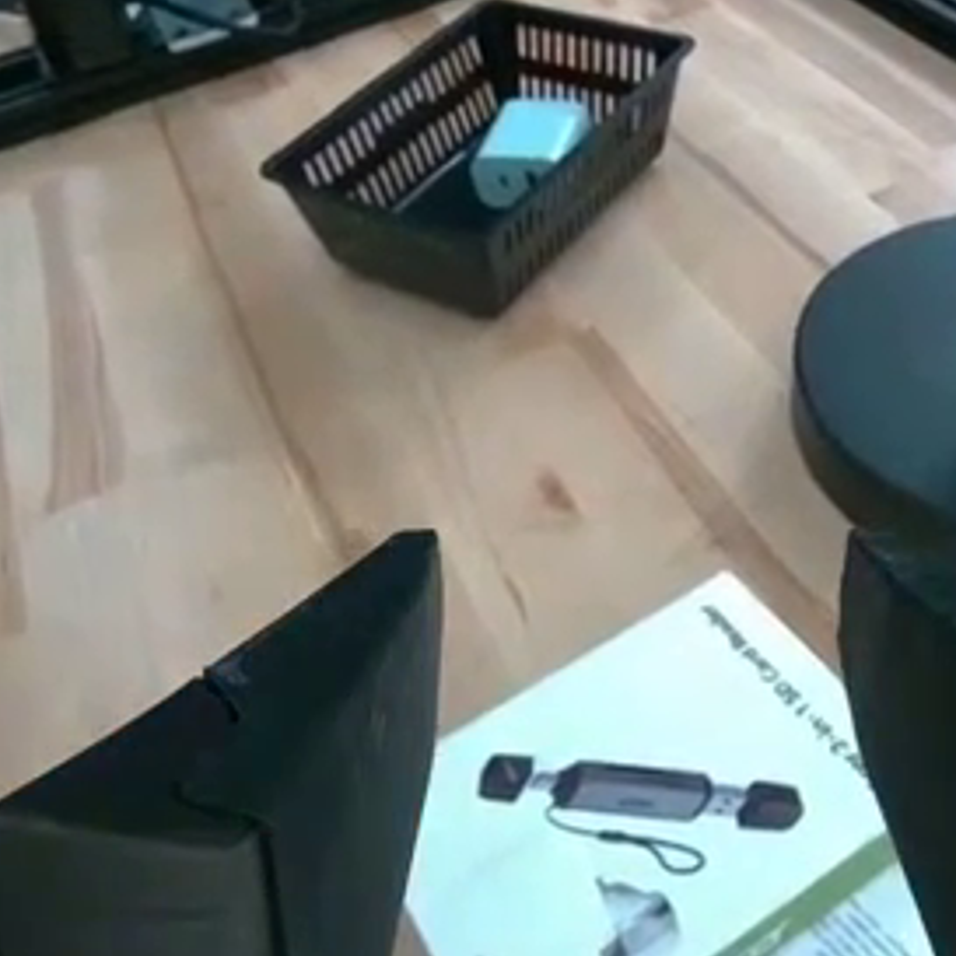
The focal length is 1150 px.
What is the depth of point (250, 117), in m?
0.583
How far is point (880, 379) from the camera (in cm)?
35.7
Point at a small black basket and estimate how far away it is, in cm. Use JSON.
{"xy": [572, 54], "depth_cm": 51.6}
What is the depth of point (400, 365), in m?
0.432
